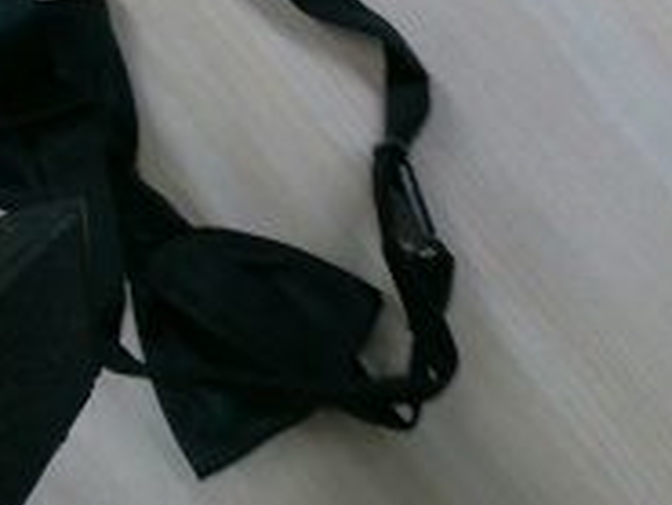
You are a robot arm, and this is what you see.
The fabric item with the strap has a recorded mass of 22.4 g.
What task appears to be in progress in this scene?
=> The task is not clear from the image, though it may involve handling the fabric item with a strap that lies on the surface.
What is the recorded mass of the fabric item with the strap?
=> The recorded mass of the fabric item with the strap is 22.4 g.
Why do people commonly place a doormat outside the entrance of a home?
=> People place a doormat at the entrance so that dirt and moisture can be wiped from shoes before entering.
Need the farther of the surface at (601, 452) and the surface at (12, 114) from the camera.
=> surface at (601, 452)
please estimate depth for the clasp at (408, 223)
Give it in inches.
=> 6.2
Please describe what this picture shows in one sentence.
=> The picture shows a dark fabric item with a looped strap and a small fastener, lying on a pale surface with a wood-like grain.
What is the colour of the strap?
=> Black
